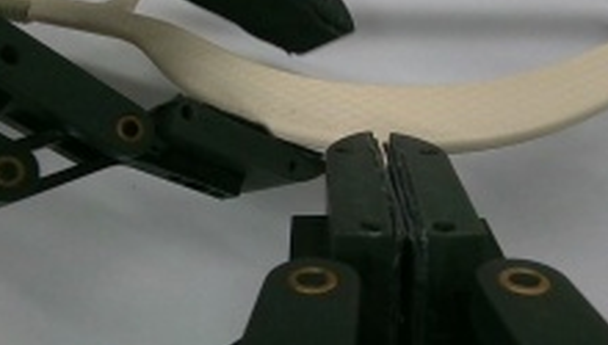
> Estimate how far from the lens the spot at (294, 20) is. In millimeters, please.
150 millimeters
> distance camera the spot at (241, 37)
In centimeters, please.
18.5 centimeters
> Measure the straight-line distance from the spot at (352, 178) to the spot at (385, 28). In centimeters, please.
10.1 centimeters
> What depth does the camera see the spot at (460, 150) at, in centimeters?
11.2 centimeters
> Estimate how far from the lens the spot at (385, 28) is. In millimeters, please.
178 millimeters
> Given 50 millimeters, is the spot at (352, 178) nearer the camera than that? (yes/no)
No
